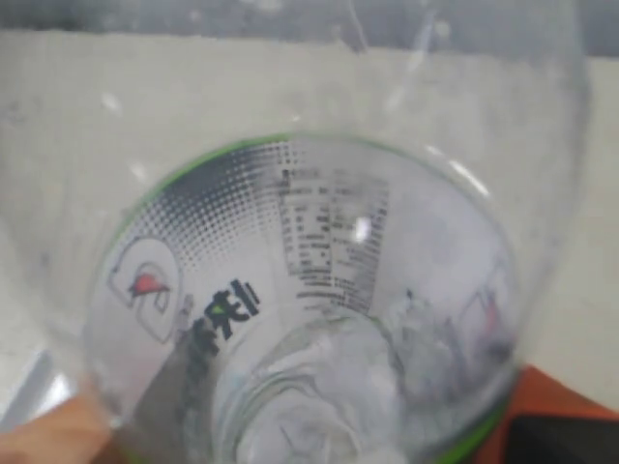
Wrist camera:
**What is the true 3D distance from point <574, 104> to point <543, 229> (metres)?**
about 0.150 m

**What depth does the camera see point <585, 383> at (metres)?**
about 0.294 m

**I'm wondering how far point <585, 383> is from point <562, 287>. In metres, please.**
about 0.068 m

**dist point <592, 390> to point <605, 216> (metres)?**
about 0.143 m

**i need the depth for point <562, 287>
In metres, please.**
about 0.337 m

